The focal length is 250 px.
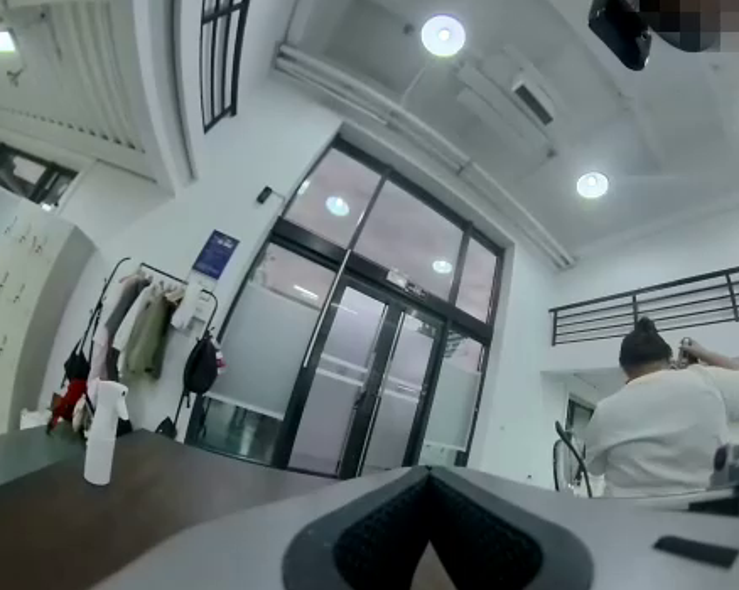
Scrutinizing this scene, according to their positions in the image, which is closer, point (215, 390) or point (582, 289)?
point (215, 390)

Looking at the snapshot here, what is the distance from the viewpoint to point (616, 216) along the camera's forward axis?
307.1 centimetres

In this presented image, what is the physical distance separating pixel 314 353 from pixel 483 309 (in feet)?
8.402

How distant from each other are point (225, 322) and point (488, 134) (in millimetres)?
4206

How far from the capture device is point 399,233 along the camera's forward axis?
351.7 centimetres

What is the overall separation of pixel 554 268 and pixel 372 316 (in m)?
3.769

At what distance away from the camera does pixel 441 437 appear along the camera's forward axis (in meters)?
2.822

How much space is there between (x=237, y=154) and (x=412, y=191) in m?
2.395

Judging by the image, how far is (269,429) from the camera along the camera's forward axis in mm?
2359

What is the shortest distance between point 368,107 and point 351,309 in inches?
111.01

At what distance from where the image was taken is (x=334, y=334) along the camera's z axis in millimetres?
2823

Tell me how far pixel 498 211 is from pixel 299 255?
3.208 m

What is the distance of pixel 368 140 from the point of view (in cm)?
355.5

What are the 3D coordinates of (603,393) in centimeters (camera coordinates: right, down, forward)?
(497.5, 199.5, 378.2)

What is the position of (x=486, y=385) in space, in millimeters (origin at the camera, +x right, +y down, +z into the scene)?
(1610, 1240, 3132)

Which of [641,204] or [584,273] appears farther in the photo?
[584,273]

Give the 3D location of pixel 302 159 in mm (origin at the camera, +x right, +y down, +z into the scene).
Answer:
(-822, -1617, 2989)

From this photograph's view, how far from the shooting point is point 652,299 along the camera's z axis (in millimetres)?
2260

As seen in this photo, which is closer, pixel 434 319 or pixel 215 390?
pixel 215 390

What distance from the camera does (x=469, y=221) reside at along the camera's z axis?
4.029 metres

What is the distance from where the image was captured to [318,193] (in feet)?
10.791
